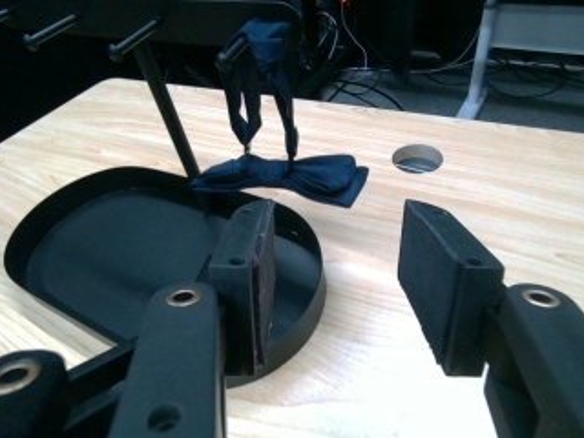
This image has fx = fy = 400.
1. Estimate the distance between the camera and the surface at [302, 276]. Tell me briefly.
12.1 inches, roughly.
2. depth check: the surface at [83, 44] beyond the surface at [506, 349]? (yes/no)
yes
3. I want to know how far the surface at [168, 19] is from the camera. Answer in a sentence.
It's 9.1 inches away.
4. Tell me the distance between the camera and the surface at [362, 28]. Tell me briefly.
Roughly 71.4 inches.
